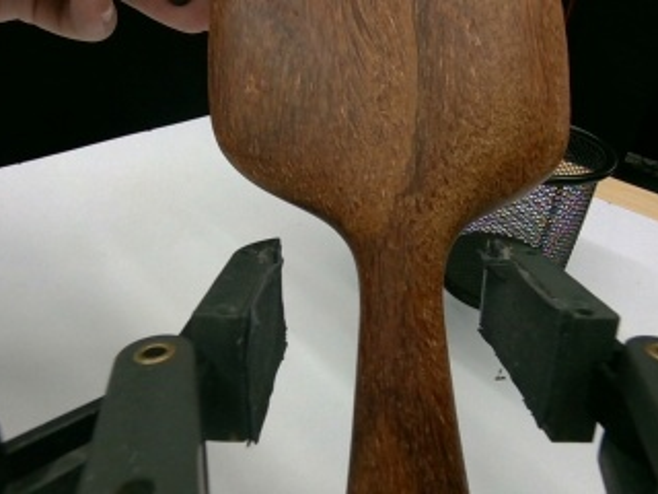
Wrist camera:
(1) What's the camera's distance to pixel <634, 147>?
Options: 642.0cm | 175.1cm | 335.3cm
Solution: 175.1cm
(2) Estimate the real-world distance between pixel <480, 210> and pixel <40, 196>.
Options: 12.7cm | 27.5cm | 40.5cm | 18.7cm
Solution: 40.5cm
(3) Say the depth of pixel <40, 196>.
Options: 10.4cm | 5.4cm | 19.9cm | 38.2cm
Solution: 38.2cm
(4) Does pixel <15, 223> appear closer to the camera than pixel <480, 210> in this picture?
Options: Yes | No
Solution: No
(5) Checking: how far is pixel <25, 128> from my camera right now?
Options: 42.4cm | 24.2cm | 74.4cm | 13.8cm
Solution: 74.4cm
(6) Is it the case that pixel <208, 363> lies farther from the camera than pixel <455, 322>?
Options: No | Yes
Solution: No
